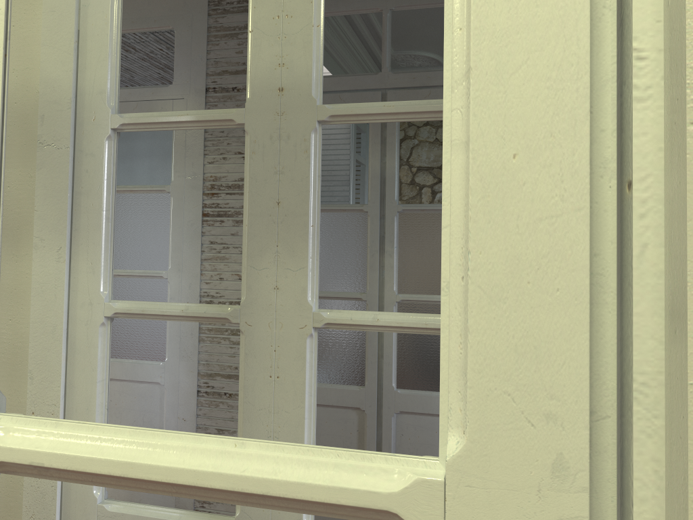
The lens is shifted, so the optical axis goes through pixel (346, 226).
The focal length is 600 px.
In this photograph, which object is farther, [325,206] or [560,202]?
[325,206]

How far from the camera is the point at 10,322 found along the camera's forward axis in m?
1.44

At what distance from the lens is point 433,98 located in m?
2.73

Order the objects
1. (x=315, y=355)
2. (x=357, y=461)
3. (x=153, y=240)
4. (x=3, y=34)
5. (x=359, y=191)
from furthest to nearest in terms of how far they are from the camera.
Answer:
(x=153, y=240) → (x=359, y=191) → (x=315, y=355) → (x=3, y=34) → (x=357, y=461)

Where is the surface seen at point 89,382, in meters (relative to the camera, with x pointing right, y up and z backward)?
(-0.59, -0.36, -1.38)

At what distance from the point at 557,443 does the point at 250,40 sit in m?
1.18

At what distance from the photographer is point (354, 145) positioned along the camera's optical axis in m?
2.83

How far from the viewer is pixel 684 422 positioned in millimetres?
281

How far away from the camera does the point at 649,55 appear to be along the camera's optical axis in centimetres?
32

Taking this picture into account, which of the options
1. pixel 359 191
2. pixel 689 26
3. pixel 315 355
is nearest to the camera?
pixel 689 26

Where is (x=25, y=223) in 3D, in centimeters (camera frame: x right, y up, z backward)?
(-77, 1, -145)

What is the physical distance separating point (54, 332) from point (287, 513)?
677 mm

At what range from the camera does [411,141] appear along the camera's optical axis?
2.76 m

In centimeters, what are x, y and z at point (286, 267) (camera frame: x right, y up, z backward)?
(-13, -9, -128)

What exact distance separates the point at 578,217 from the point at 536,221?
0.07 ft

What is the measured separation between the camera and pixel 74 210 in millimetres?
1414

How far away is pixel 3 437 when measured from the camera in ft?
1.39

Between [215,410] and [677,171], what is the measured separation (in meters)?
2.92

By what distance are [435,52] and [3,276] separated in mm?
2021

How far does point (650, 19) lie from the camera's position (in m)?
0.33

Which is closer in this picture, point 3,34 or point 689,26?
point 689,26

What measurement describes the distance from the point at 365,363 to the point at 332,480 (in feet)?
8.08

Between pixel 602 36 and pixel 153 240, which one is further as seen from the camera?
pixel 153 240
